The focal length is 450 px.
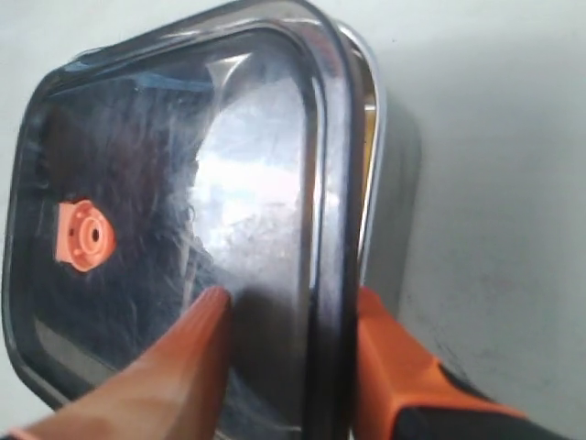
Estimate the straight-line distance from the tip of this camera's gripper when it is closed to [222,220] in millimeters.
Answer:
32

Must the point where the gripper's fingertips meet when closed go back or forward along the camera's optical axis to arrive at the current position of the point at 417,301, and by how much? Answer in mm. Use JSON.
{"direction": "forward", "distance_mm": 70}

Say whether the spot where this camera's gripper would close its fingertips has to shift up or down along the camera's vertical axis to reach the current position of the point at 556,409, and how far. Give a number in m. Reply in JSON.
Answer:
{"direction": "down", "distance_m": 0.040}

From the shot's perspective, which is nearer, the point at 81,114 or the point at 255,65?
the point at 255,65

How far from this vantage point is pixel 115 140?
0.158 metres

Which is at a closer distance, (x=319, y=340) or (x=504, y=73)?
(x=319, y=340)

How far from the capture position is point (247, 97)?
0.393ft

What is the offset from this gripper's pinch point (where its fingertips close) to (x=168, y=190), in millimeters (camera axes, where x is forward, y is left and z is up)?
(18, 37, 35)

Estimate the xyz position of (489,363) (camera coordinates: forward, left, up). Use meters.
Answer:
(0.171, -0.074, -0.061)

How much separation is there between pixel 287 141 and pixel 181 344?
5.2 cm

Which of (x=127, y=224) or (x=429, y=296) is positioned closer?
(x=127, y=224)

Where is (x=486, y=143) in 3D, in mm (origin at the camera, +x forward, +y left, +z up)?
(180, -77, 23)

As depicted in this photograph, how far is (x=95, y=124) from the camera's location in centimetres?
16.7

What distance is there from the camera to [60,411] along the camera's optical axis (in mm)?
65

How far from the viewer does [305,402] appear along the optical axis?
10.1 cm

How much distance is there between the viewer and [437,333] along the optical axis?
0.602 feet

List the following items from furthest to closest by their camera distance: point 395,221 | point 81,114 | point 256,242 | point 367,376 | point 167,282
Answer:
point 395,221 > point 81,114 > point 167,282 > point 256,242 > point 367,376

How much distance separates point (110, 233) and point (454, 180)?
134 mm

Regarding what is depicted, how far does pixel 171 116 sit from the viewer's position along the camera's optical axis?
13.9 centimetres

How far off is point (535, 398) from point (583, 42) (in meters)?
0.128

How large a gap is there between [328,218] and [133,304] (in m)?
0.080

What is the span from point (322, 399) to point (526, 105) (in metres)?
0.137

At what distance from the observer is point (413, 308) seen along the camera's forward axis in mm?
191

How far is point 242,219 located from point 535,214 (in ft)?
0.372

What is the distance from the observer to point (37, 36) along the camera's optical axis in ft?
1.471

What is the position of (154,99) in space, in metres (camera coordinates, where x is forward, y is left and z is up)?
(0.145, 0.044, 0.032)

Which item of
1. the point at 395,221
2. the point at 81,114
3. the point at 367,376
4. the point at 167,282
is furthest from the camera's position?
the point at 395,221
